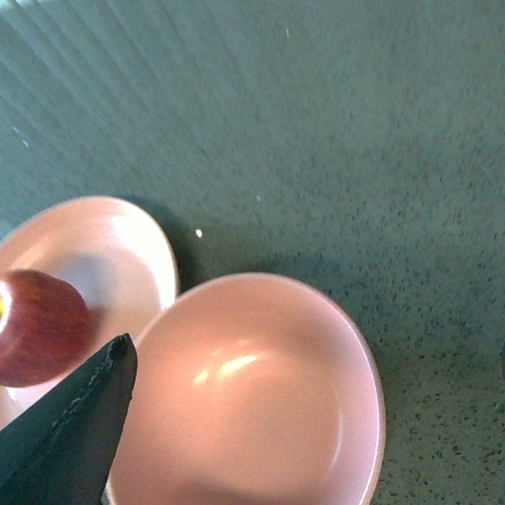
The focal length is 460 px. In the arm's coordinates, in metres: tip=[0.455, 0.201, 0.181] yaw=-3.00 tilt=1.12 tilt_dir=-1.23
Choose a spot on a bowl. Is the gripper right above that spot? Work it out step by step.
Bowl: at (365, 363)
Going straight down, the gripper lands at: (379, 425)
Gap right in the picture: about -0.004 m
Gap up in the picture: about 0.025 m
Picture right, in the arm's axes = (cos(yaw), sin(yaw)) = (cos(-3.00), sin(-3.00)) = (-0.990, -0.141)
Picture up, in the arm's axes = (-sin(yaw), cos(yaw)) = (0.141, -0.990)
Move = gap right * picture right + gap up * picture up = -0.004 * (-0.990, -0.141) + 0.025 * (0.141, -0.990) = (0.007, -0.024) m
Target = tip + move = (0.455, 0.201) + (0.007, -0.024) = (0.462, 0.177) m
Distance to move = sqrt(0.007^2 + (-0.024)^2) = 0.025 m
Lined up (within 0.02 m)? 0.025 >= 0.02, so no
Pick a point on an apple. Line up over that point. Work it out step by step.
Apple: at (23, 328)
Going straight down, the gripper lands at: (379, 425)
Gap right in the picture: about -0.198 m
Gap up in the picture: about 0.061 m
Picture right, in the arm's axes = (cos(yaw), sin(yaw)) = (cos(-3.00), sin(-3.00)) = (-0.990, -0.141)
Picture up, in the arm's axes = (-sin(yaw), cos(yaw)) = (0.141, -0.990)
Move = gap right * picture right + gap up * picture up = -0.198 * (-0.990, -0.141) + 0.061 * (0.141, -0.990) = (0.205, -0.032) m
Target = tip + move = (0.455, 0.201) + (0.205, -0.032) = (0.660, 0.169) m
Distance to move = sqrt(0.205^2 + (-0.032)^2) = 0.207 m
Lined up already (within 0.02 m)? 0.207 >= 0.02, so no
